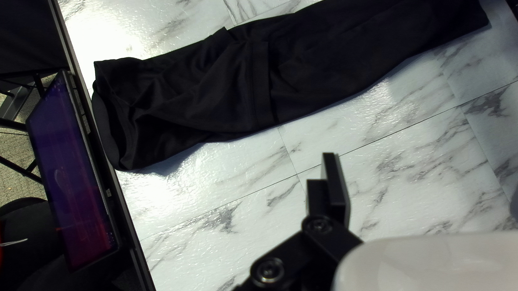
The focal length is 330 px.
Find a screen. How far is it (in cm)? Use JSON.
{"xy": [72, 178], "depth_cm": 63.6}
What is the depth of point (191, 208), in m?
0.59
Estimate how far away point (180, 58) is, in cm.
60.5
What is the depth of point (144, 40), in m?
0.63
